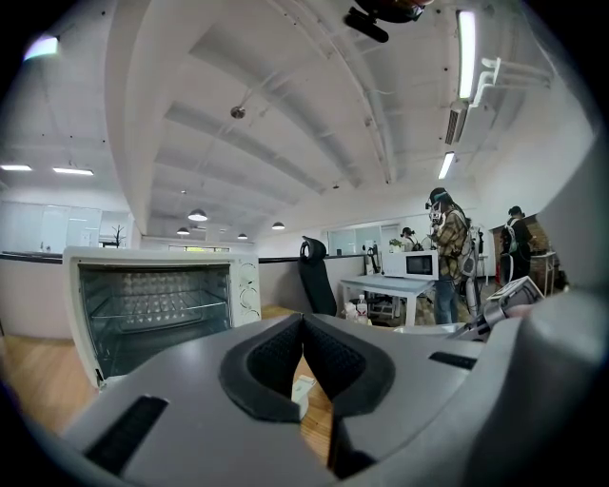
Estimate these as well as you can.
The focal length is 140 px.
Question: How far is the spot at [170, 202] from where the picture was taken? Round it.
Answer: Its depth is about 156 inches.

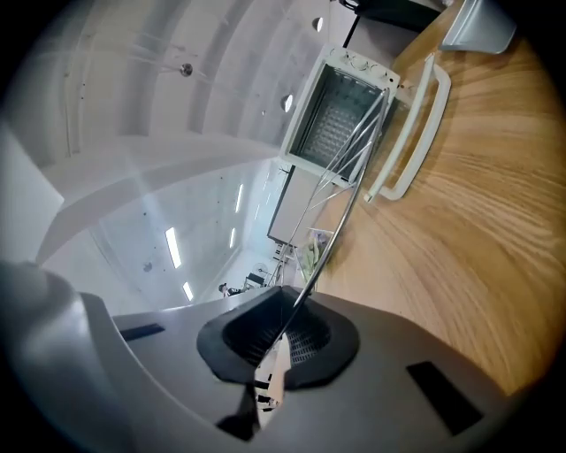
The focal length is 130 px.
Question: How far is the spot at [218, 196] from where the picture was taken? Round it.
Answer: Its depth is about 190 inches.

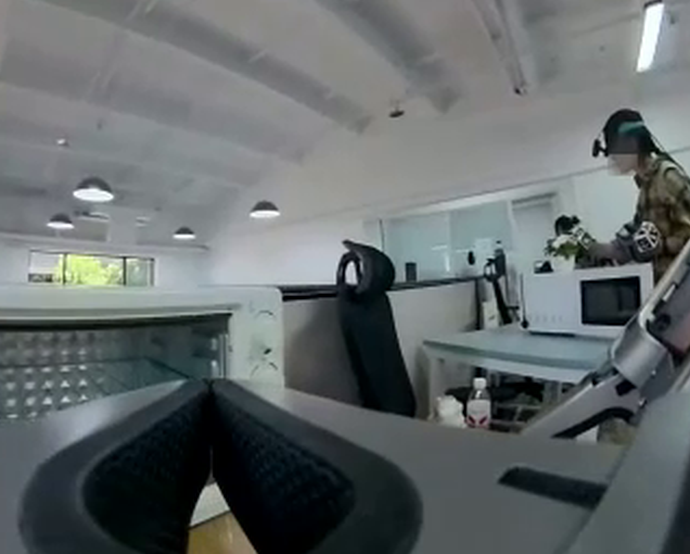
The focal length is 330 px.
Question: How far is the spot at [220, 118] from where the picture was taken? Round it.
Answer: Its depth is about 174 inches.

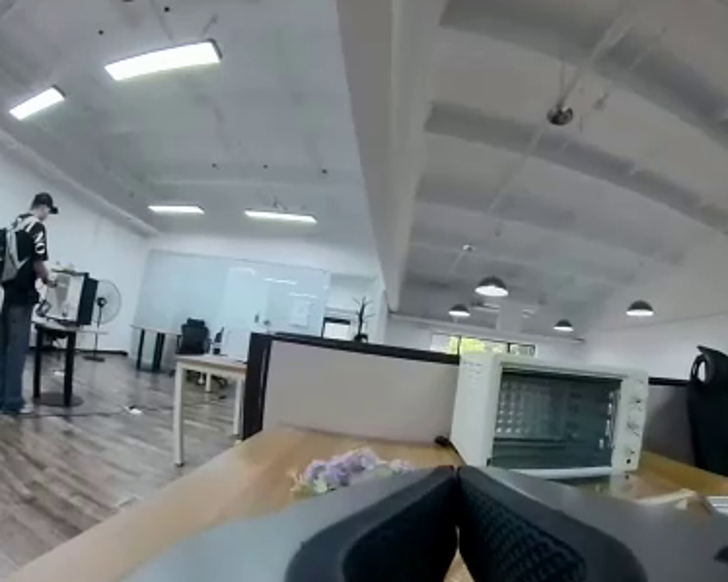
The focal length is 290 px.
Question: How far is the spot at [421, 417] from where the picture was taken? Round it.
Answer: Its depth is about 30 inches.

